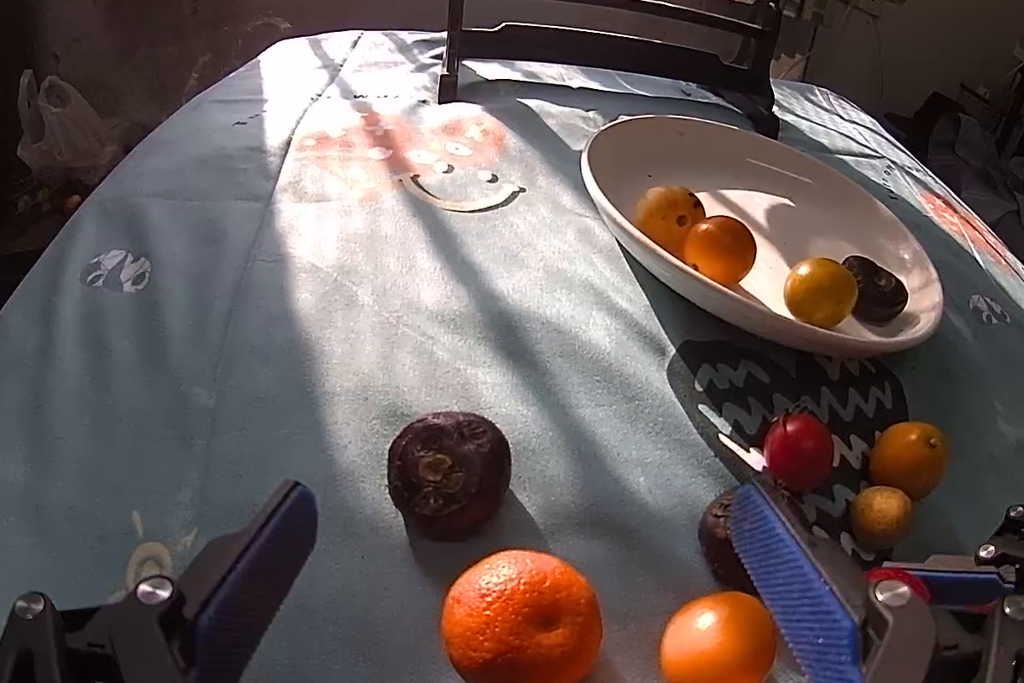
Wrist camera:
How wide must the gripper open to fit around the dark round fruit at column 449, row 464?
0.040m
how far away is the dark brown fruit at column 715, row 544 from the camera in this shot
0.155m
the depth at the orange at column 519, row 627?
0.114m
Along the viewing direction, how far away is the dark round fruit at column 449, row 464?
0.161m
What's the depth of the white plate in this frame?
0.355m
